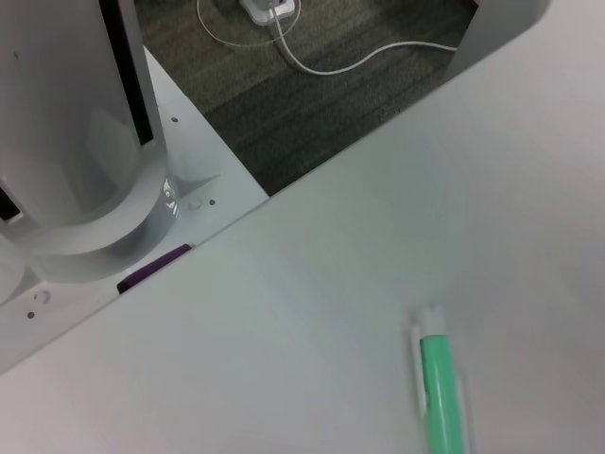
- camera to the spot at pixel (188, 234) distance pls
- Measured from the camera, the spot at pixel (188, 234) is 74.3 cm away.
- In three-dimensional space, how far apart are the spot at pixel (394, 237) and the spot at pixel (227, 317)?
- The spot at pixel (227, 317) lies at a distance from the spot at pixel (394, 237) of about 7.1 cm.
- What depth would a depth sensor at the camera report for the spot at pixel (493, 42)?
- The camera's distance to the spot at pixel (493, 42) comes out to 93.7 cm.
